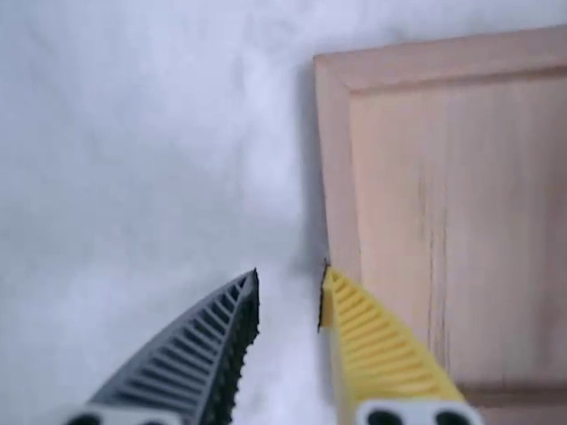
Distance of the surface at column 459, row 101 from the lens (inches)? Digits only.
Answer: 4.7
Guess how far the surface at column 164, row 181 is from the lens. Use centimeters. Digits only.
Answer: 12.6
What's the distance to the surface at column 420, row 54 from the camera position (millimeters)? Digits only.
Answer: 117
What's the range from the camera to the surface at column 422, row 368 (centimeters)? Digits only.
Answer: 8.7
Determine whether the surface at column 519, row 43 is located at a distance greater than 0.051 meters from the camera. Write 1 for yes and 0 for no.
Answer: 1
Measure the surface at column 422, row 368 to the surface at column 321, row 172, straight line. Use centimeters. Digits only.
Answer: 6.2
